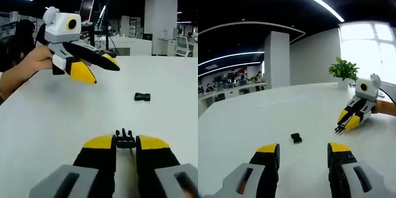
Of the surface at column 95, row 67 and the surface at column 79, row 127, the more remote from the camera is the surface at column 95, row 67.
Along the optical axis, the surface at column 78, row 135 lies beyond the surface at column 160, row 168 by 101 mm.
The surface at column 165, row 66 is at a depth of 413 mm.
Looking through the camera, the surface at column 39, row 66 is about 284 mm away.
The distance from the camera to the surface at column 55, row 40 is 237 mm.
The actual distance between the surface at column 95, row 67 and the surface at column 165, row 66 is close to 253 mm.
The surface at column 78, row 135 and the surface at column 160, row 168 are 117 mm apart.
